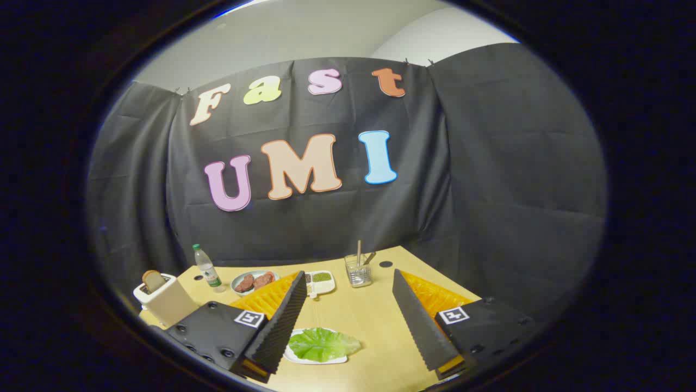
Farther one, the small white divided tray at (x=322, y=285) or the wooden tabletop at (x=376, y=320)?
small white divided tray
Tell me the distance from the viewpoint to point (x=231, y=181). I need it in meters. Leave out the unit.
0.77
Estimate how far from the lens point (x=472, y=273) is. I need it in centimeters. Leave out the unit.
73
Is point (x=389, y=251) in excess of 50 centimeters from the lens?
Yes
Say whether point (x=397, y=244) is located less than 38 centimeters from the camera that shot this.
No
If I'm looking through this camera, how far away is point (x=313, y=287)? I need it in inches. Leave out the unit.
21
